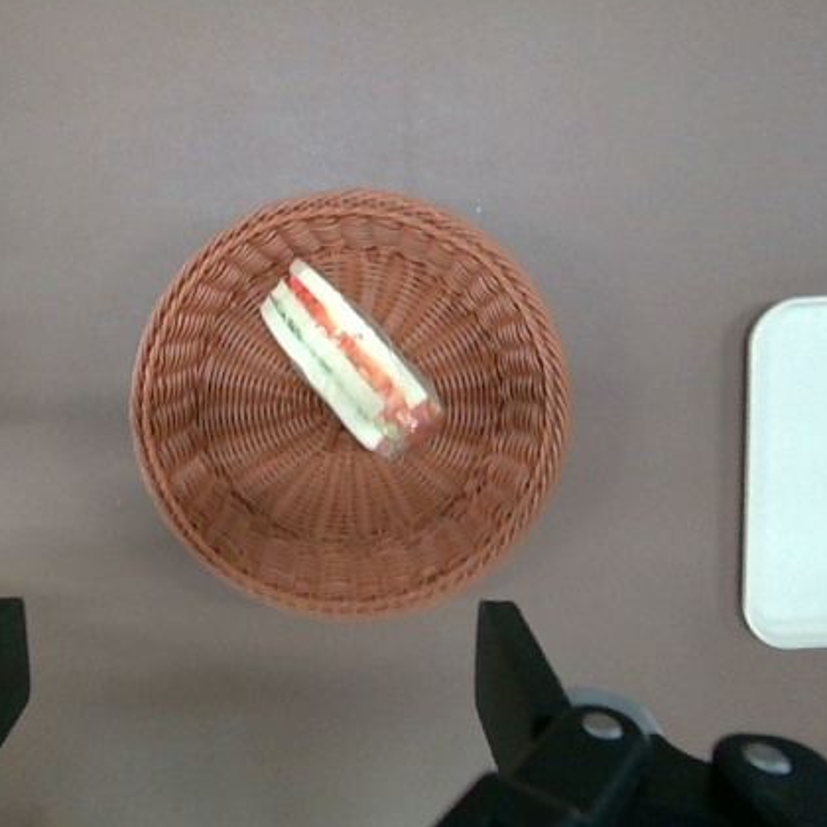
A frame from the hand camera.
The reddish-brown wicker basket at pixel (x=316, y=524) lies to the gripper's right.
